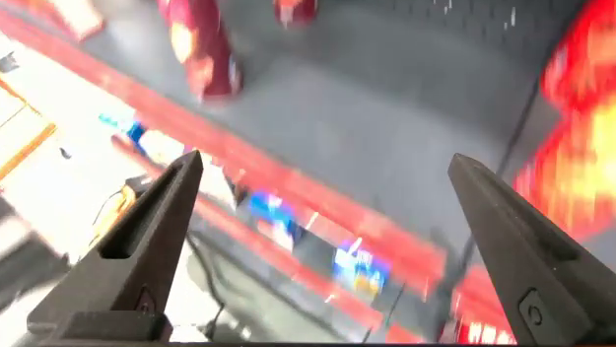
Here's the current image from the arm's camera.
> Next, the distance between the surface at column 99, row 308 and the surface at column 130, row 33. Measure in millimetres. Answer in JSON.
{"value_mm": 515}
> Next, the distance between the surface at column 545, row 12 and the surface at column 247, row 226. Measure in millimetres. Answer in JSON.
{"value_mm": 597}
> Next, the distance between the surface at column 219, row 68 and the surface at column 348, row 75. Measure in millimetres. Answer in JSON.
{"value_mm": 162}
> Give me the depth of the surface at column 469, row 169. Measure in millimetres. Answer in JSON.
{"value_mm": 114}
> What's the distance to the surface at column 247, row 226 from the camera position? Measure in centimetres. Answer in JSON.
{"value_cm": 69.7}
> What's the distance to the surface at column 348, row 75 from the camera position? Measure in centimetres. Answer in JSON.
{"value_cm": 41.4}
